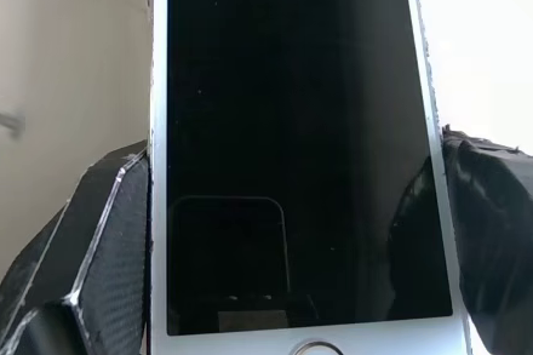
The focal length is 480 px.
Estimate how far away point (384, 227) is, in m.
0.09
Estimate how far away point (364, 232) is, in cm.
8.5
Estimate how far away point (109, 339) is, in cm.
6.2
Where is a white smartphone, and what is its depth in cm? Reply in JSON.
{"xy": [294, 127], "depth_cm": 9.0}
